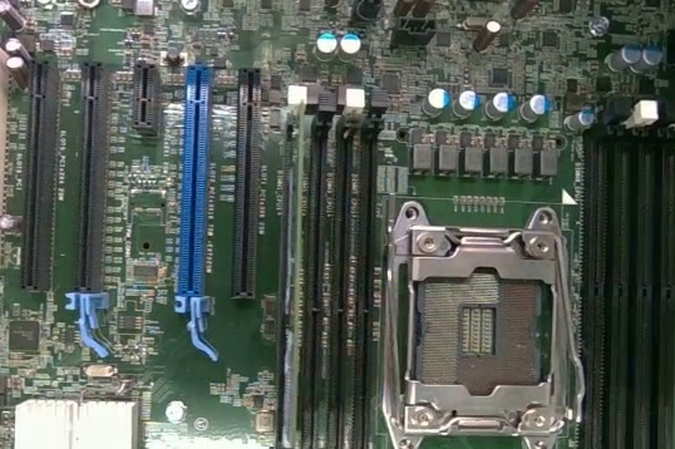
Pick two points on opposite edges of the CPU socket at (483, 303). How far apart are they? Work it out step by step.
Physical size ≈ 8.3 cm
Opposite edges: (482, 434), (485, 229)
Size in the image = √((485 - 482)² + (434 - 229)²) = 205 px
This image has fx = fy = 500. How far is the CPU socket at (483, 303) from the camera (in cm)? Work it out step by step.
Depth = focal length · physical size / size in the image = 500 · 8.3 / 205 = 20.2 cm
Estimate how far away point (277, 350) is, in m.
0.199
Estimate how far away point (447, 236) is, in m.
0.199
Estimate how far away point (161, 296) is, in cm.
19.8
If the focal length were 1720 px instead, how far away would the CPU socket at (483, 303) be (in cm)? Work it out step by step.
Depth = focal length · physical size / size in the image = 1720 · 8.3 / 205 = 69.6 cm
